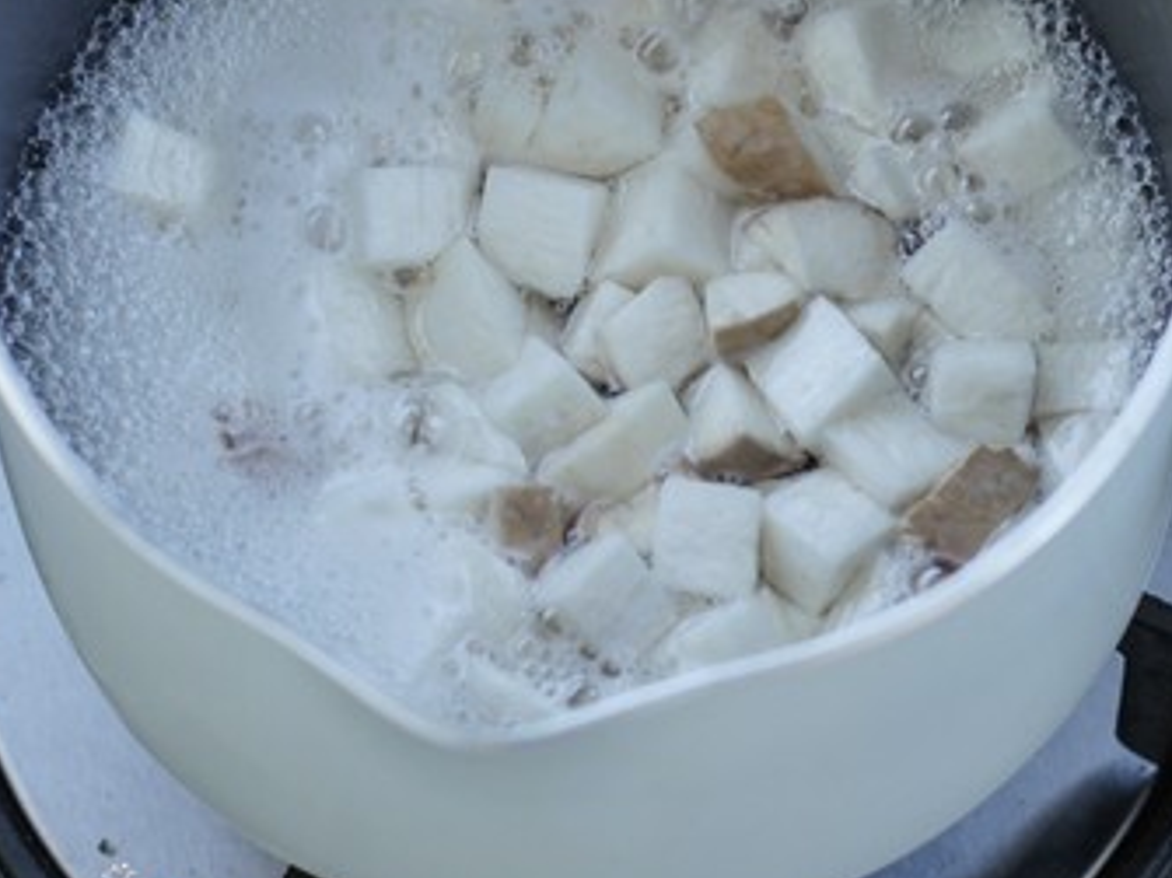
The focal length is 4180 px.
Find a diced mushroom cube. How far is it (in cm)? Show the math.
Pixel: (823, 246)
Endpoints: (739, 229), (897, 260)
Span in pixels = √((897 − 739)² + (260 − 229)²) = 161 px
Real span ≈ 2.3 cm
Distance = focal length × real span ÷ span in pixels = 4180 × 2.3 ÷ 161 = 59.7 cm
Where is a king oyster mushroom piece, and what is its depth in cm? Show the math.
Pixel: (970, 505)
Endpoints: (921, 543), (1026, 459)
Span in pixels = √((1026 − 921)² + (543 − 459)²) = 134 px
Real span ≈ 1.8 cm
Distance = focal length × real span ÷ span in pixels = 4180 × 1.8 ÷ 134 = 56.1 cm
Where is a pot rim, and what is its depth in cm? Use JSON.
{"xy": [739, 669], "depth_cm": 48.3}
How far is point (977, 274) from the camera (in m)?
0.59
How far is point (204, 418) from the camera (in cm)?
58.1
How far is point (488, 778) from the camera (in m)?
0.50
